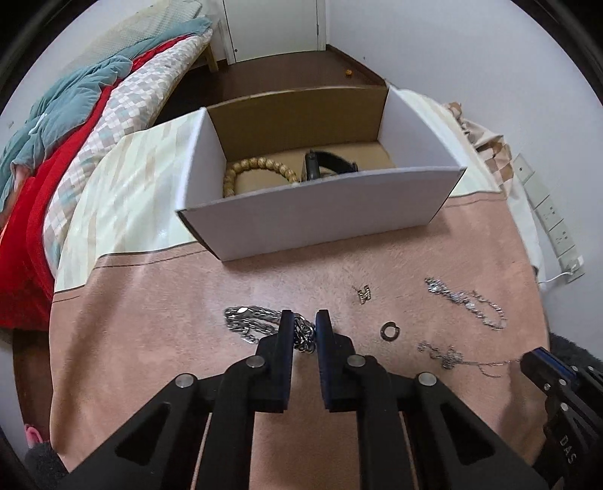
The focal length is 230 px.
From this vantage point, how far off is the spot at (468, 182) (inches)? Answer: 7.9 inches
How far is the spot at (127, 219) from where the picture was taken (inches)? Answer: 7.1 inches
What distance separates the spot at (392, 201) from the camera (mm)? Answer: 139 millimeters
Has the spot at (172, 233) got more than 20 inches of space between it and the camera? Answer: nope
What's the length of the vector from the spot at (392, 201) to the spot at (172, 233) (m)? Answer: 0.183 meters
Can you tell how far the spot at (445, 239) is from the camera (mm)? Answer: 174 millimeters
